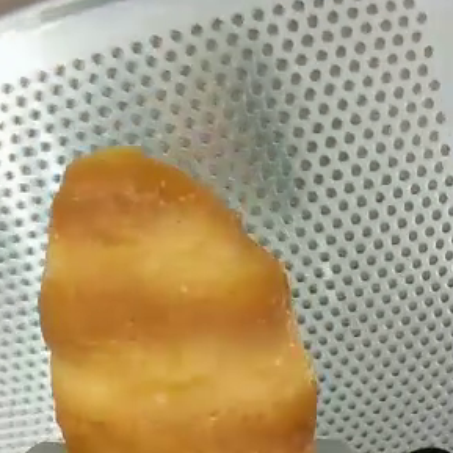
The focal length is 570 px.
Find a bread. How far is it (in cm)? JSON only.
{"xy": [185, 391], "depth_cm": 8.6}
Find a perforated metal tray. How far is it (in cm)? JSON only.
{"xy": [318, 69], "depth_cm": 21.5}
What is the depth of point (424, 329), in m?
0.256
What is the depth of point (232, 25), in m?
0.210
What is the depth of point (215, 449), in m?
0.085
